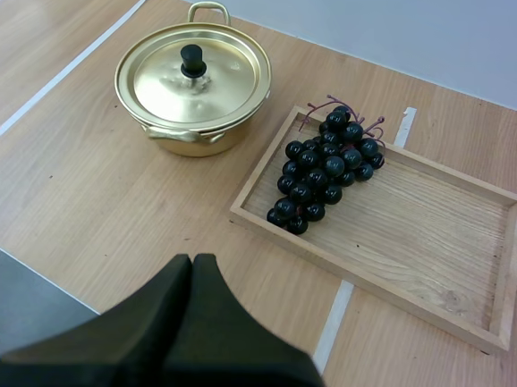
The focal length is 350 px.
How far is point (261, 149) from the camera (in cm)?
41.8
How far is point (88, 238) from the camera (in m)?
0.362
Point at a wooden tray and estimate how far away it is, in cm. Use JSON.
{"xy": [420, 235], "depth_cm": 35.0}
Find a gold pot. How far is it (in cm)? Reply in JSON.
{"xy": [193, 80], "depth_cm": 37.1}
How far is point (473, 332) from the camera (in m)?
0.289
